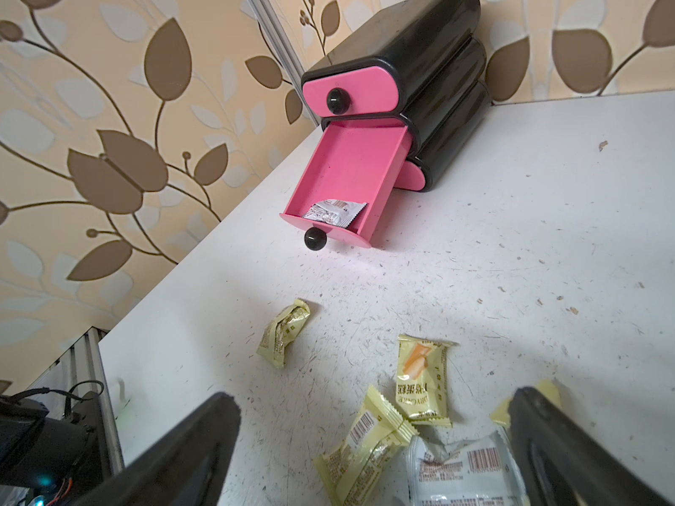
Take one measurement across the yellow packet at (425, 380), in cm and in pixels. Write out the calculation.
True size ≈ 4.4 cm
Opposite edges: (396, 380), (447, 380)
Size in pixels = 447 - 396 = 51 px
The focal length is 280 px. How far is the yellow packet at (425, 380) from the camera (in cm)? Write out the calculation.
Distance from the camera = focal length · true size / size in pixels = 280 · 4.4 / 51 = 24.2 cm
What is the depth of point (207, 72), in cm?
64.2
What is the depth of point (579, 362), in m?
0.222
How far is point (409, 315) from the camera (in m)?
0.309
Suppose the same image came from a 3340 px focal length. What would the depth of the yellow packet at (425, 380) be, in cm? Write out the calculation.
Distance from the camera = focal length · true size / size in pixels = 3340 · 4.4 / 51 = 288.2 cm
